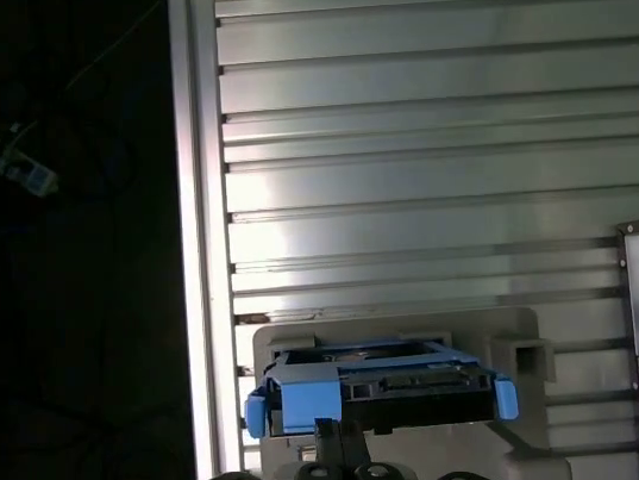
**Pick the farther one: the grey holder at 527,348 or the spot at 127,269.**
The spot at 127,269

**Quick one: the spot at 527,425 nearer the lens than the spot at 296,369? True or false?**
False

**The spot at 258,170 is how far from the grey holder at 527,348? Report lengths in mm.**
240mm

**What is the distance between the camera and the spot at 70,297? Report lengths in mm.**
1188mm

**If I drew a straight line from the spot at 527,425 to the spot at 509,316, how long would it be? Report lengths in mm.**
84mm

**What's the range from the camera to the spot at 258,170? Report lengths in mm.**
374mm

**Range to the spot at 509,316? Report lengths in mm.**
360mm

